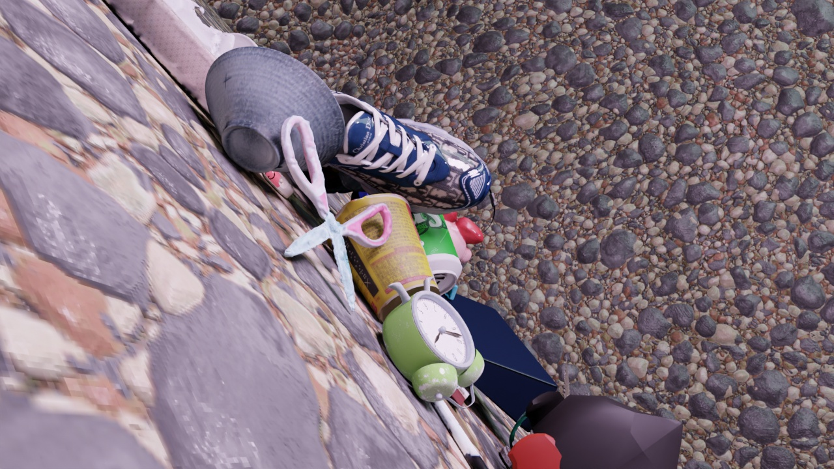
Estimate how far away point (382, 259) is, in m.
0.58
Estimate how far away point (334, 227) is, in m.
0.51
